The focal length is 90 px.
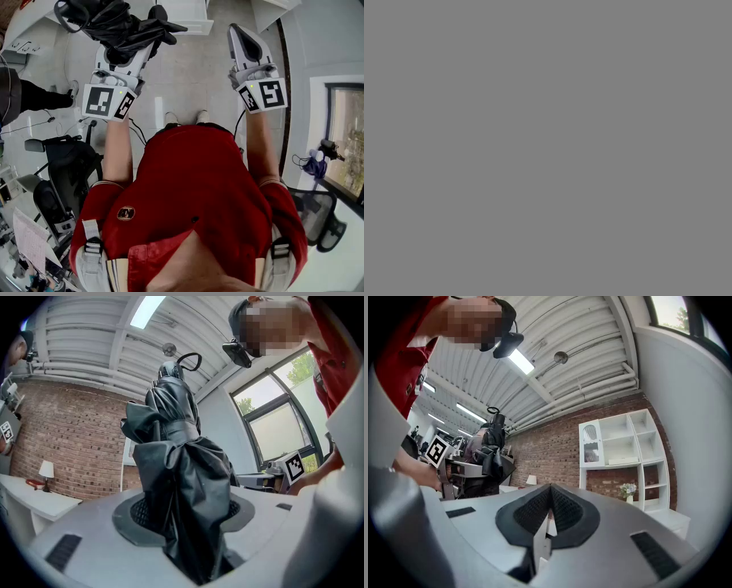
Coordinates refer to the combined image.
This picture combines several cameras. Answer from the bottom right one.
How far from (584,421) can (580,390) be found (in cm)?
61.7

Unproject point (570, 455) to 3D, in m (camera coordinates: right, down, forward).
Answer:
(0.385, 0.285, 1.583)

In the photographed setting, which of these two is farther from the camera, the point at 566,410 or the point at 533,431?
the point at 533,431

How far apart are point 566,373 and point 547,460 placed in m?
1.922

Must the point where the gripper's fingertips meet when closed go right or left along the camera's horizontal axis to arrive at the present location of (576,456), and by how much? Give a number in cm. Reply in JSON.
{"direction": "right", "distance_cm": 47.0}

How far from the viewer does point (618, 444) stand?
1052 mm

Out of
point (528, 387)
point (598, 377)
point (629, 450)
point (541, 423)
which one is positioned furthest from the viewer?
point (541, 423)

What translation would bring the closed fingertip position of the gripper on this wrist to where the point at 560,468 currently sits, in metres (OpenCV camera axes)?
(0.194, 0.492, 1.504)

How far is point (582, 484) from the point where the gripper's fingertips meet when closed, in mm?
1153

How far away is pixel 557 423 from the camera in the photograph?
2162 millimetres

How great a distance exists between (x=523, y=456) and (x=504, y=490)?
116.8 centimetres

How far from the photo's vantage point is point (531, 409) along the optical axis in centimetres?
262.6

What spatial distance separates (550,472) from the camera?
5.595 ft

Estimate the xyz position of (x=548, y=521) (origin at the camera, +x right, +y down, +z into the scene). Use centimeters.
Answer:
(-2.7, 130.8, 109.9)

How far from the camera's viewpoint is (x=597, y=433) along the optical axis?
1084 millimetres

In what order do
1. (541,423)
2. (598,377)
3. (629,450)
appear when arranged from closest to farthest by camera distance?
(629,450)
(598,377)
(541,423)

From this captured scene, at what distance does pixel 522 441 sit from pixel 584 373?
261.1cm

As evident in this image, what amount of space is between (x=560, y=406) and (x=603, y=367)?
122.3 centimetres

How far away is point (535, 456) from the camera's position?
216.6 cm

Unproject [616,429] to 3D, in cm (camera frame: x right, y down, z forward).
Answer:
(106.1, -17.5, 117.3)

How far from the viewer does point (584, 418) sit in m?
1.716

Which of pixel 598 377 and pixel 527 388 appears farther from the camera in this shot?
pixel 527 388

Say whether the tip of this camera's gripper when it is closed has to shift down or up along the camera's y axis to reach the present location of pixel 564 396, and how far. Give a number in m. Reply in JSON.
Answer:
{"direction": "up", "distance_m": 0.942}

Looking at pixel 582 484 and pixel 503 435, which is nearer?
pixel 503 435

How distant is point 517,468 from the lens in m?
2.466

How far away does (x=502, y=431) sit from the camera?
256 mm

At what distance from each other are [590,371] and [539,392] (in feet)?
3.868
